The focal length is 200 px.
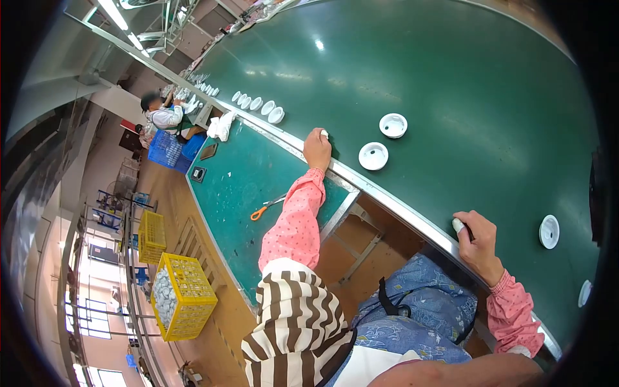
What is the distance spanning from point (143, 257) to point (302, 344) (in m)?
3.795

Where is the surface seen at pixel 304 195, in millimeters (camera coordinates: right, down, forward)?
(2, -3, 440)

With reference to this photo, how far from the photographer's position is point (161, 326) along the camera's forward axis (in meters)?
1.429

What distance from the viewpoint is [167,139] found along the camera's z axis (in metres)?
2.110

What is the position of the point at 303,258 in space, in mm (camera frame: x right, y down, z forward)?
(-1, 109, 340)

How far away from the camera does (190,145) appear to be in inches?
72.38

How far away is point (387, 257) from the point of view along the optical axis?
3.329 ft

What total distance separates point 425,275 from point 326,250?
0.721 meters

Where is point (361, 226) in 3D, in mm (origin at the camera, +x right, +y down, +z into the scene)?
(337, 168, 1113)

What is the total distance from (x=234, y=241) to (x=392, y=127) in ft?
2.069

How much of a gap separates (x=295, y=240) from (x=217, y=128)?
79.5 cm

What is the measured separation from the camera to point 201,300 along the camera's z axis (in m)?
1.374

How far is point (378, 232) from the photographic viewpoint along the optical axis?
3.374ft

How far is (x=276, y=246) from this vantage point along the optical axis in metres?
0.335

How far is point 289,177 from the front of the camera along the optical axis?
0.611 m

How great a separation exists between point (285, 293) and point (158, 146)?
2622 mm

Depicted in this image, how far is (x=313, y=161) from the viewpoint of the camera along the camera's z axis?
50.9 centimetres

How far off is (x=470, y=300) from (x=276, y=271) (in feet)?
1.775
